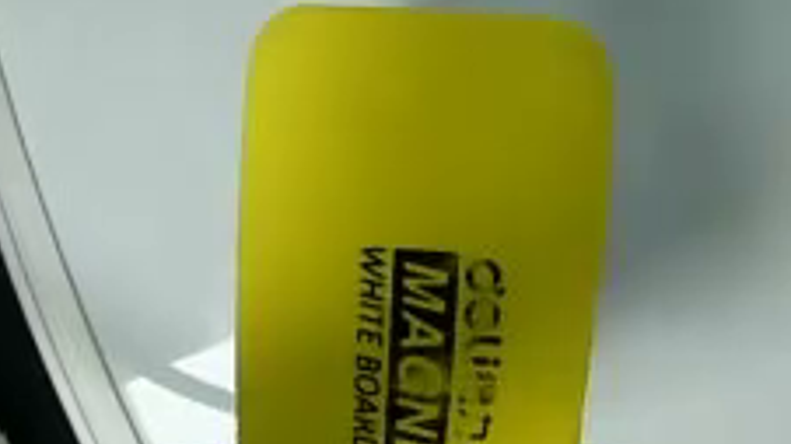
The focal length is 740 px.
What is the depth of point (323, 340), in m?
0.087
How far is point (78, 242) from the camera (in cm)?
17.9
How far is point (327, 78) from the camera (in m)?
0.089
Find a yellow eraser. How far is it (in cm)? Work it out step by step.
Location: (425, 148)
Edges: (240, 353), (586, 370)
Span in pixels = sqrt((586 - 240)^2 + (370 - 353)^2) = 346 px
True span: about 4.3 cm
Distance from the camera = focal length * true span / span in pixels = 740 * 4.3 / 346 = 9.2 cm
